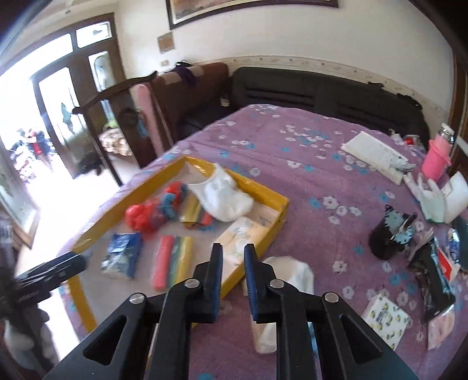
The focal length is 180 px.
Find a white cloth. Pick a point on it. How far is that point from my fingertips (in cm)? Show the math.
Where the fingertips would meet: at (232, 251), depth ≈ 12.9 cm
White cloth: at (218, 194), depth ≈ 26.2 cm
Forward = object depth − fingertip depth = 26.2 − 12.9 = 13.3 cm
Right of the fingertips ≈ -1.9 cm
Down from the fingertips ≈ -4.7 cm
Straight-line distance = √(forward² + right² + down²) = √(13.3² + (-1.9)² + (-4.7)²) = 14.2 cm
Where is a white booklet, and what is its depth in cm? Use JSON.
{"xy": [364, 147], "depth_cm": 39.1}
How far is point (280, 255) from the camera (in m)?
0.229
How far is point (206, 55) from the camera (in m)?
1.532
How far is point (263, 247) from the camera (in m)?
0.218
